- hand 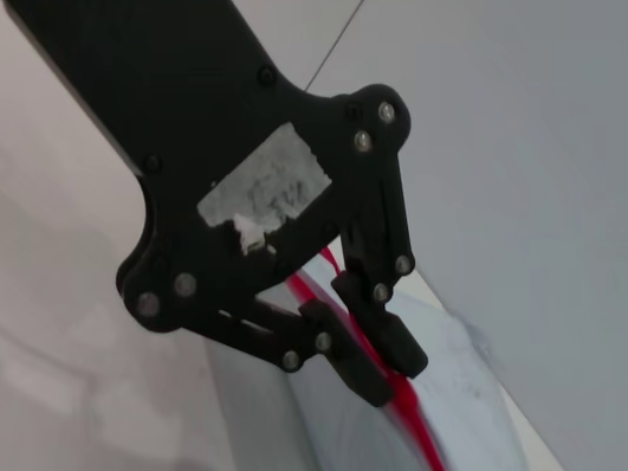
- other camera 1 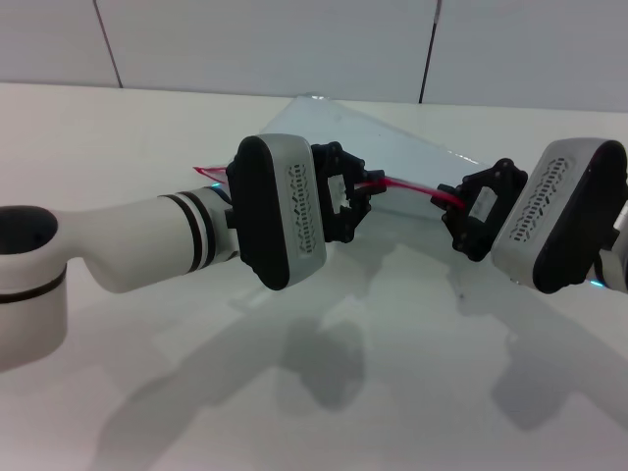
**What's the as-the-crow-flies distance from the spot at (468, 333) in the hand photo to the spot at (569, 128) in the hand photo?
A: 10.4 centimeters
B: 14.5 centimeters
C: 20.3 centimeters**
B

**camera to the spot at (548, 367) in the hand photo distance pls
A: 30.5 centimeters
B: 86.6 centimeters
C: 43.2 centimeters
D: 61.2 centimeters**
C

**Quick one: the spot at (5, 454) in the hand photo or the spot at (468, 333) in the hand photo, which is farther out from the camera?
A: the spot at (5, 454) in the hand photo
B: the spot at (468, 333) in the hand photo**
B

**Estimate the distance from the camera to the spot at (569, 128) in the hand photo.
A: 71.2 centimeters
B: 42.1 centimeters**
B

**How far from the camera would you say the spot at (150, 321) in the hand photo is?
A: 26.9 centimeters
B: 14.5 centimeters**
B

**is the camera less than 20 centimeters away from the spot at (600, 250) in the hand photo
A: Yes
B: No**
B

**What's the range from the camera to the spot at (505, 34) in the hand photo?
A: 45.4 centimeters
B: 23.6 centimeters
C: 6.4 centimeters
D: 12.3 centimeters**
A

